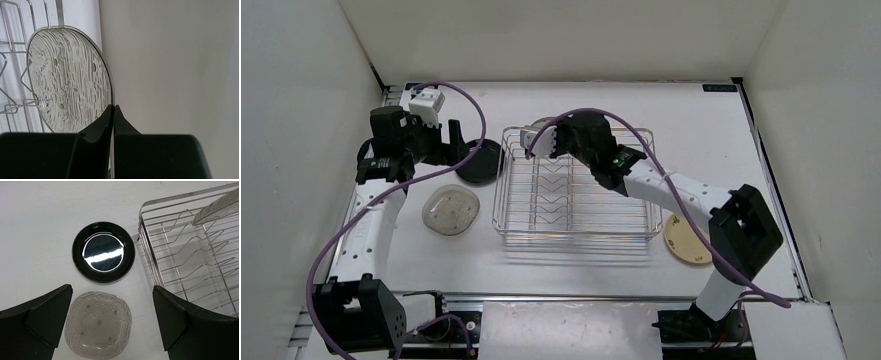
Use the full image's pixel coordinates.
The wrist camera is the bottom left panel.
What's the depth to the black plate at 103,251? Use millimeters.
360 mm
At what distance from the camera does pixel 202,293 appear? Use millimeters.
377 mm
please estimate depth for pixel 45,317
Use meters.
0.098 m
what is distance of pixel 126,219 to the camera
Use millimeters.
387 mm
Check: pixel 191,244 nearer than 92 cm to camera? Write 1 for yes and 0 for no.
1
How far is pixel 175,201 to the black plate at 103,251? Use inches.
9.9 in
